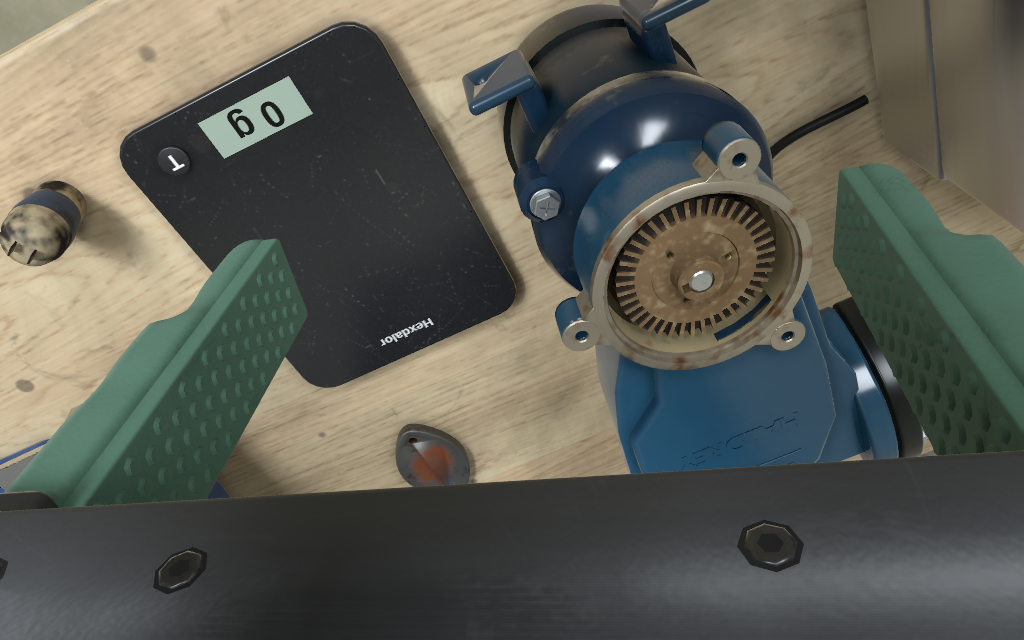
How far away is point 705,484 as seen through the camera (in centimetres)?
6.4

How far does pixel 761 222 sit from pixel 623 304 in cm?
6.3

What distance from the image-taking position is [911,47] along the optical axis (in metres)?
0.411

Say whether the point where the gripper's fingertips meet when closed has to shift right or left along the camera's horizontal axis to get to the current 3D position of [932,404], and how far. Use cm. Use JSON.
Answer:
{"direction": "right", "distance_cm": 5.1}

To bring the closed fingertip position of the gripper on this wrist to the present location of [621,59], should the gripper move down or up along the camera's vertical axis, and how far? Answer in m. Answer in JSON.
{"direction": "up", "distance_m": 0.109}

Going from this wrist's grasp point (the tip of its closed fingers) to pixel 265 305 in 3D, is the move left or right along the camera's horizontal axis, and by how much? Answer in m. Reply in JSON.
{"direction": "left", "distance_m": 0.056}

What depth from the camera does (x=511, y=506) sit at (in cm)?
6.5

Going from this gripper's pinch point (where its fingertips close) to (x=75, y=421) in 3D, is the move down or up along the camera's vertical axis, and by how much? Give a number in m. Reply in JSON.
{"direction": "down", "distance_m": 0.030}

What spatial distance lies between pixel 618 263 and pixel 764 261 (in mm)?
61

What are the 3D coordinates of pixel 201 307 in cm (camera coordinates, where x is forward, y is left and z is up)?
(13.4, 5.6, 0.2)

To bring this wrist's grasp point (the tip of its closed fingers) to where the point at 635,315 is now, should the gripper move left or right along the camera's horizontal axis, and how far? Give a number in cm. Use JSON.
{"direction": "right", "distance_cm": 4.4}

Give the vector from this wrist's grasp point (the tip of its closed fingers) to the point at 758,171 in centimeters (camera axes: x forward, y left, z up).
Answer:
(13.6, -8.8, 4.3)

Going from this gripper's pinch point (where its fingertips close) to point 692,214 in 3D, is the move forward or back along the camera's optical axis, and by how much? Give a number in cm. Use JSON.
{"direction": "forward", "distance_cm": 13.6}

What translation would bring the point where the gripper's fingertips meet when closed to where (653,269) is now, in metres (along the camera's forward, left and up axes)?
(0.147, -0.050, 0.006)

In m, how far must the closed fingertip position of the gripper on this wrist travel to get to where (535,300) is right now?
0.396

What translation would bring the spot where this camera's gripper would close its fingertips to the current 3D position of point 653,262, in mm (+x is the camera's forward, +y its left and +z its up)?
(144, -49, 8)

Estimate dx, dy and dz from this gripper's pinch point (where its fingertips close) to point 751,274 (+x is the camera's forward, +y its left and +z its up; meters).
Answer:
(0.154, -0.092, 0.004)

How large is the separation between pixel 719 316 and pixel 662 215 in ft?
0.205

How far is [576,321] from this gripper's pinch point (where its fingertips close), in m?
0.148

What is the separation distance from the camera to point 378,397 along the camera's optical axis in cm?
58.2
